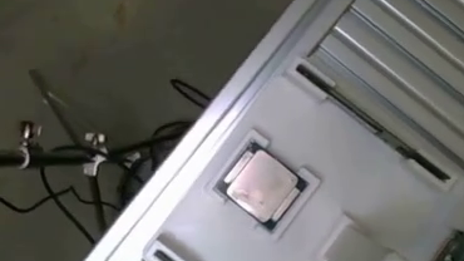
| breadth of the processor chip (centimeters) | 4.9 |
